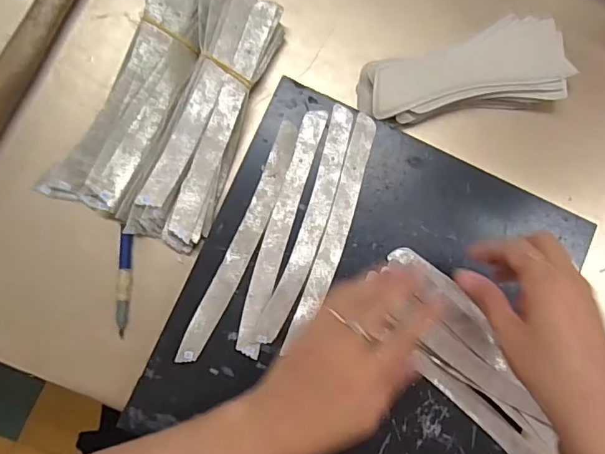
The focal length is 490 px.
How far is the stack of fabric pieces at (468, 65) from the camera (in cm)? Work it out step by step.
Endpoints: (357, 101), (576, 67)
True size ≈ 19.7 cm
Size in pixels = √((576 - 357)² + (101 - 67)²) = 222 px
Distance from the camera = focal length · true size / size in pixels = 490 · 19.7 / 222 = 43.5 cm
